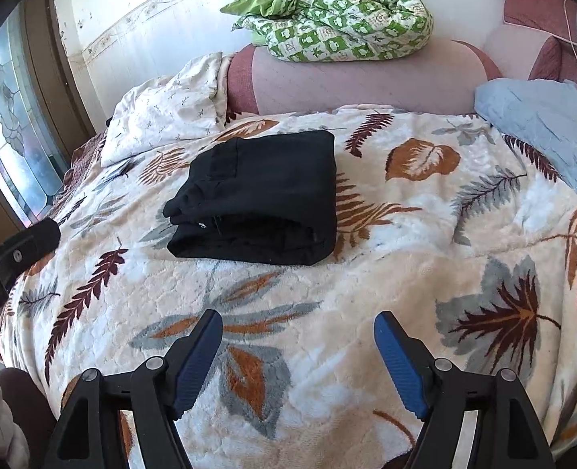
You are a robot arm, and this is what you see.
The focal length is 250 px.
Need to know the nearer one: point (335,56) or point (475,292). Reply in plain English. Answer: Going with point (475,292).
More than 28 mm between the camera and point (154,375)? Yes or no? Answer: yes
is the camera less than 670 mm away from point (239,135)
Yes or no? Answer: yes
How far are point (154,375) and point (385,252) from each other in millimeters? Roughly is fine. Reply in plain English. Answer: 171 mm
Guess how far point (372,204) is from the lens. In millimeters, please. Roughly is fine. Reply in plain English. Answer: About 256 mm from the camera.
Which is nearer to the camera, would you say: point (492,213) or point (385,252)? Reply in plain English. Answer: Point (385,252), I think.
